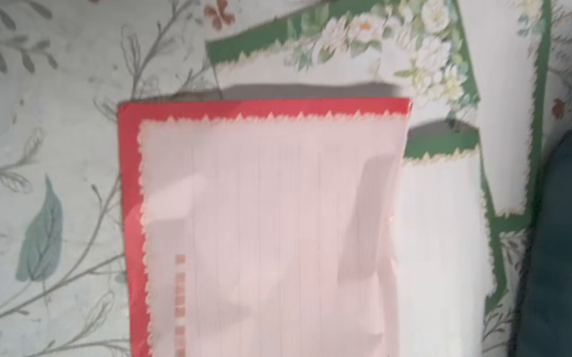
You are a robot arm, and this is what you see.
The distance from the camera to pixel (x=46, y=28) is 170 mm.
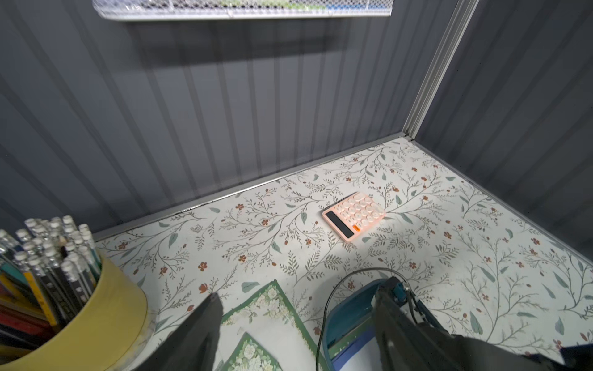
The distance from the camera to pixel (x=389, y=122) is 729 mm.
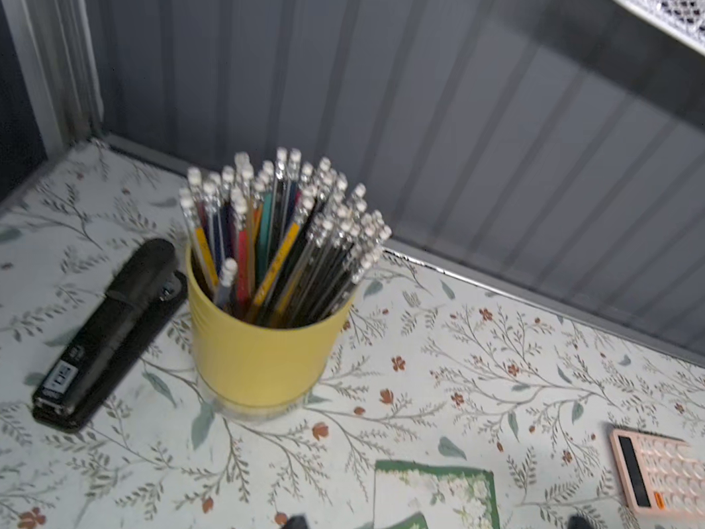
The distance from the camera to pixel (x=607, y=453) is 464 mm.
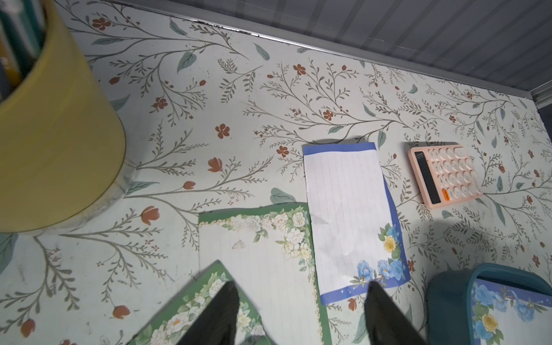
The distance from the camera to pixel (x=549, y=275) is 354 mm.
